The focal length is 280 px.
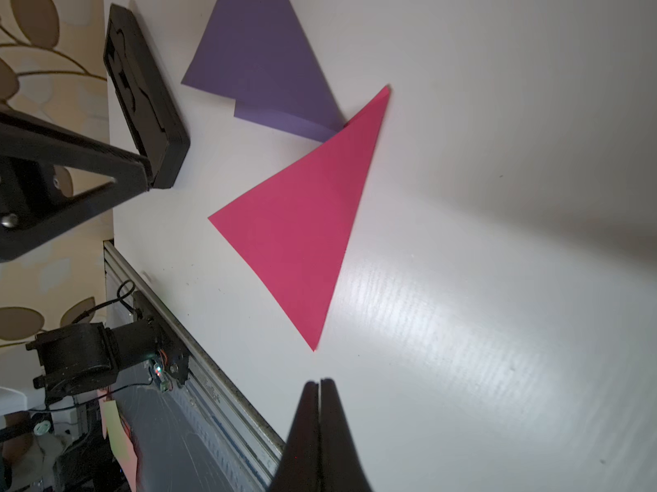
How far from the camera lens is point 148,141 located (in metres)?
0.344

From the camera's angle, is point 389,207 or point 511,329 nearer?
point 511,329

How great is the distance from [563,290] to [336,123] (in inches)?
6.06

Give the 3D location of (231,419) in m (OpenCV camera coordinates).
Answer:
(-0.126, 0.208, 0.353)

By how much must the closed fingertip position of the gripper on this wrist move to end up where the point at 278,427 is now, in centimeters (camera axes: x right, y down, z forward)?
(-5.0, 13.0, 19.8)

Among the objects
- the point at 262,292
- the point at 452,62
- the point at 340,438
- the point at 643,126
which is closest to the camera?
the point at 340,438

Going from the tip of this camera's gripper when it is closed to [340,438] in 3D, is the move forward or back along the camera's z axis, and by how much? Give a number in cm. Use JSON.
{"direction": "back", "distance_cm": 2.4}

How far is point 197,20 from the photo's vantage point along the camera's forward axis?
0.940 feet

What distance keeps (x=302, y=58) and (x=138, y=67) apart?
278mm

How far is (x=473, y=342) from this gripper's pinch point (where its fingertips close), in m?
0.109

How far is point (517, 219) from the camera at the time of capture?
142mm

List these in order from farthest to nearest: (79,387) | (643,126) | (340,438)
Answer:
1. (79,387)
2. (643,126)
3. (340,438)

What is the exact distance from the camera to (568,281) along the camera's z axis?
0.441 ft

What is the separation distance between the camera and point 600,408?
0.443ft

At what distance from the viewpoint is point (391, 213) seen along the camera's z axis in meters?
0.179

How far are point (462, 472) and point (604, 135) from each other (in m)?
0.186

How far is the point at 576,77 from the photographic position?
12.2 centimetres

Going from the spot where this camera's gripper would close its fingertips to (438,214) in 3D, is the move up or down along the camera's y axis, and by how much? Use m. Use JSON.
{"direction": "up", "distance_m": 0.066}

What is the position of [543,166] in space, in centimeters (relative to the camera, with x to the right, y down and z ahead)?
(9.9, -3.5, 13.3)

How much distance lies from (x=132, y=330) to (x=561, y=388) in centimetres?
52.3

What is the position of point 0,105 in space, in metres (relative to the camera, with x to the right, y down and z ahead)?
(-0.570, -0.228, 0.447)

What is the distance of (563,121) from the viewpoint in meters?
0.127

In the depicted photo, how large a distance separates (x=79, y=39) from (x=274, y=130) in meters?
0.574

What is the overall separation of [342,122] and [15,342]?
0.855 m

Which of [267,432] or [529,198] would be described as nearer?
[529,198]

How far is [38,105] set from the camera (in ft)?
1.588

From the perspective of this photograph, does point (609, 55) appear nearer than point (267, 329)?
Yes
